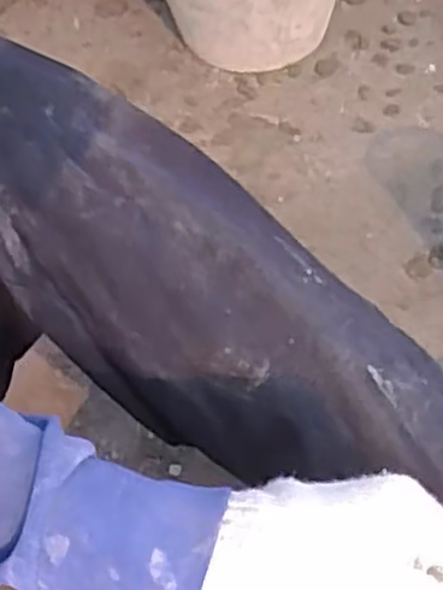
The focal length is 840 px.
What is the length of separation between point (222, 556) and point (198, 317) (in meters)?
0.18

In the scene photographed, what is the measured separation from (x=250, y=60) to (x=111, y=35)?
177mm

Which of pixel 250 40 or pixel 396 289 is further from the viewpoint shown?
pixel 250 40

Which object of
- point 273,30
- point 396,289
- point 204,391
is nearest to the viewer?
point 204,391

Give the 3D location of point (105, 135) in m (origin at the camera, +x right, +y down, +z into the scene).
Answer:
(-0.060, -0.081, 0.441)

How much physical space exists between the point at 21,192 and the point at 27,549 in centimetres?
19.2

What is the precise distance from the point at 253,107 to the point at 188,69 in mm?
90

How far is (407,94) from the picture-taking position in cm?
85.7

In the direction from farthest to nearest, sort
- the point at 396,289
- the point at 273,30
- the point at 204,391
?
the point at 273,30
the point at 396,289
the point at 204,391

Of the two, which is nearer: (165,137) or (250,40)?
(165,137)

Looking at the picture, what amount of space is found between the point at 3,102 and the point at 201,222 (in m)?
0.12

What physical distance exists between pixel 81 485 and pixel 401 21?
76.8cm

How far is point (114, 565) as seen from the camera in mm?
275

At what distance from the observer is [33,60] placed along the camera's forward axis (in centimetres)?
43.0

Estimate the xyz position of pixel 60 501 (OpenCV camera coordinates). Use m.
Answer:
(-0.056, 0.072, 0.285)

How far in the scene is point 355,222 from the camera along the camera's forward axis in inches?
29.96

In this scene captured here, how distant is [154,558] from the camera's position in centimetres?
27.5

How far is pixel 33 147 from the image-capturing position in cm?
40.9

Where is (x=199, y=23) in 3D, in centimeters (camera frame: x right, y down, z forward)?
(-2.2, -26.5, 85.3)

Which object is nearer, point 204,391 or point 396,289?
point 204,391

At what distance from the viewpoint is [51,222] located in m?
0.42

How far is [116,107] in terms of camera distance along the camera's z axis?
0.45 metres

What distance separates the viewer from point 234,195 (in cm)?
49.0
